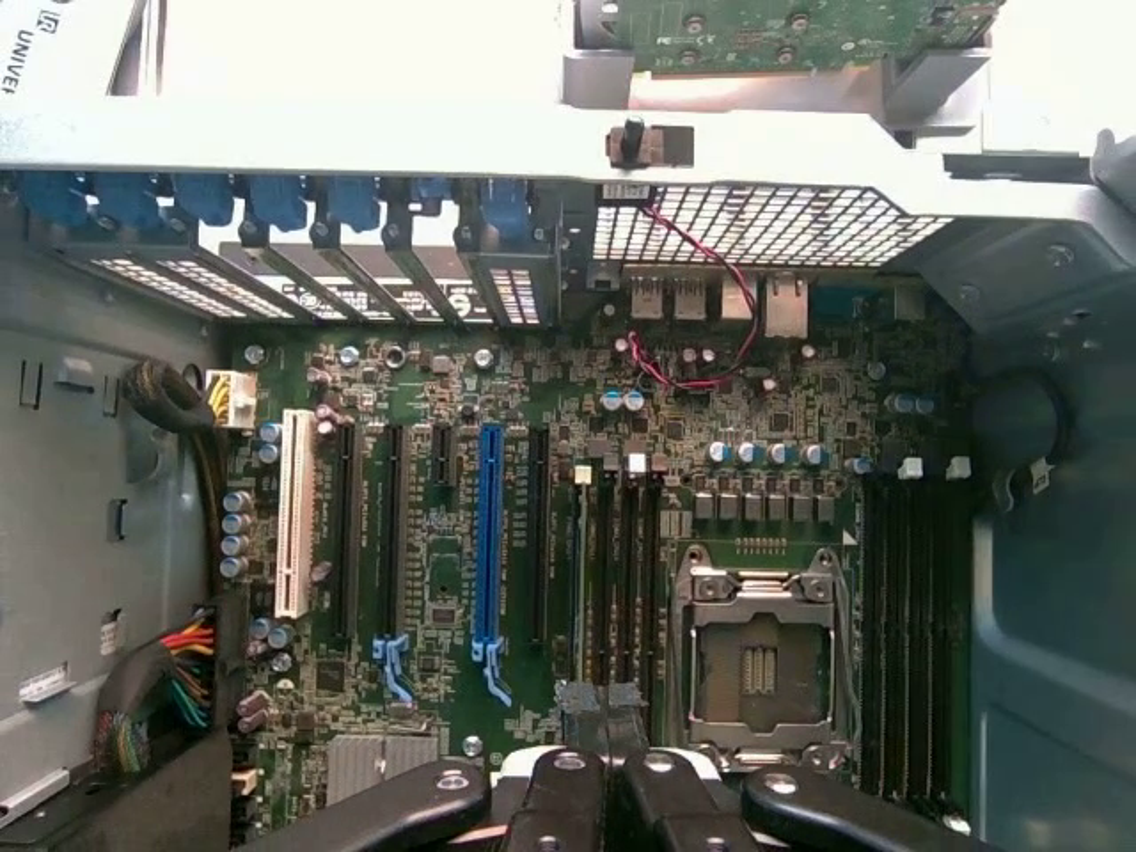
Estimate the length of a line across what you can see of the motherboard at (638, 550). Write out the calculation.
Actual size ~ 32.0 cm
Opposite edges: (222, 572), (965, 534)
Size in the image = sqrt((965 - 222)**2 + (572 - 534)**2) = 744 px
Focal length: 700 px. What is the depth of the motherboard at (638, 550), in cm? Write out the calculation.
Depth = focal length * actual size / size in the image = 700 * 32.0 / 744 = 30.1 cm
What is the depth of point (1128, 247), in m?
0.174
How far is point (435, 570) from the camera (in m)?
0.302
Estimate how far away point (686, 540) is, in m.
0.303
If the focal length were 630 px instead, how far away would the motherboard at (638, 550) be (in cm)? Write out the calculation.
Depth = focal length * actual size / size in the image = 630 * 32.0 / 744 = 27.1 cm
